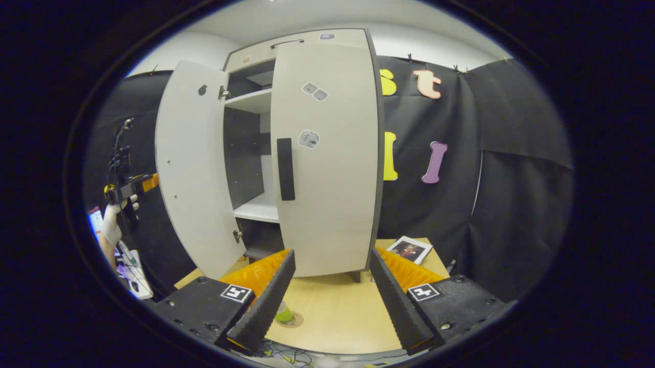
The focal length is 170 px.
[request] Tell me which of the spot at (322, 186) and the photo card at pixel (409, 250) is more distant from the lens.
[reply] the photo card at pixel (409, 250)
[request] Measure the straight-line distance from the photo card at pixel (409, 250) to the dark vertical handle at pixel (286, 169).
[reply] 63.1 cm
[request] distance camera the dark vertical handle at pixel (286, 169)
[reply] 33.5 cm
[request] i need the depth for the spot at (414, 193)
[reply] 88.6 cm
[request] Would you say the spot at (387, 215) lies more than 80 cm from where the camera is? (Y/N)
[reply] Y
